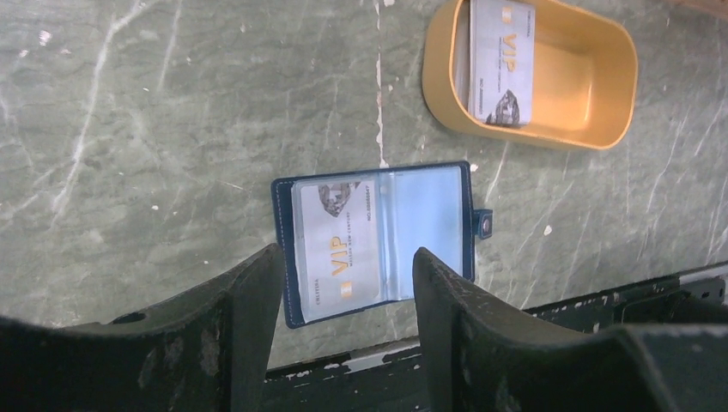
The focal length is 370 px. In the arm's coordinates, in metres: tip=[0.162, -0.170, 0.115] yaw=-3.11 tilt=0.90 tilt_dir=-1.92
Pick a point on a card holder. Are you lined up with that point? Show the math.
Card holder: at (357, 218)
Going straight down, the gripper lands at: (287, 223)
Error right in the image ≈ 0.048 m
Error up in the image ≈ 0.002 m
Image right, in the arm's axes = (cos(yaw), sin(yaw)) = (cos(-3.11), sin(-3.11)) = (-1.000, -0.032)
Image up, in the arm's axes = (-sin(yaw), cos(yaw)) = (0.032, -1.000)
Move = error right × image right + error up × image up = 0.048 × (-1.000, -0.032) + 0.002 × (0.032, -1.000) = (-0.048, -0.004) m
New position = tip + move = (0.162, -0.170) + (-0.048, -0.004) = (0.114, -0.174) m
Distance to move = √((-0.048)² + (-0.004)²) = 0.048 m
Lined up (within 0.02 m)? 0.048 ≥ 0.02, so no
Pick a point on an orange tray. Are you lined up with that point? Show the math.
Orange tray: at (585, 55)
Going straight down, the gripper lands at: (287, 223)
Error right in the image ≈ 0.267 m
Error up in the image ≈ 0.143 m
Image right, in the arm's axes = (cos(yaw), sin(yaw)) = (cos(-3.11), sin(-3.11)) = (-1.000, -0.032)
Image up, in the arm's axes = (-sin(yaw), cos(yaw)) = (0.032, -1.000)
Move = error right × image right + error up × image up = 0.267 × (-1.000, -0.032) + 0.143 × (0.032, -1.000) = (-0.262, -0.152) m
New position = tip + move = (0.162, -0.170) + (-0.262, -0.152) = (-0.100, -0.322) m
Distance to move = √((-0.262)² + (-0.152)²) = 0.303 m
Lined up (within 0.02 m)? 0.303 ≥ 0.02, so no
